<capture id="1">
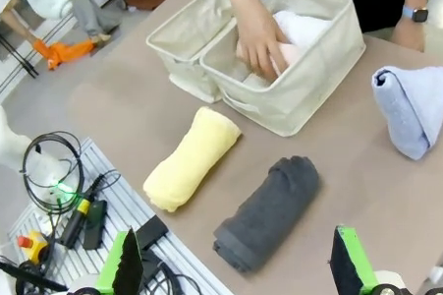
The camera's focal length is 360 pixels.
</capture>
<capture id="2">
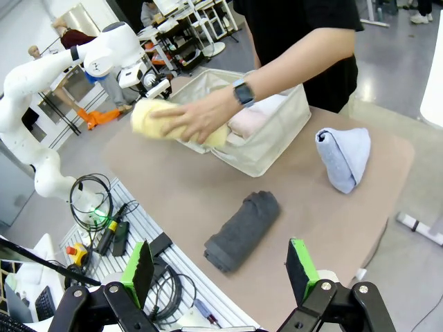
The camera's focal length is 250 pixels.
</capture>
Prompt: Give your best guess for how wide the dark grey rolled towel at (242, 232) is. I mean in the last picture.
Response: 8.5 centimeters.

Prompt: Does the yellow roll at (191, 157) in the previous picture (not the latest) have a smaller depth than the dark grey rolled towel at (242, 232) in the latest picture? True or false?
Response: False.

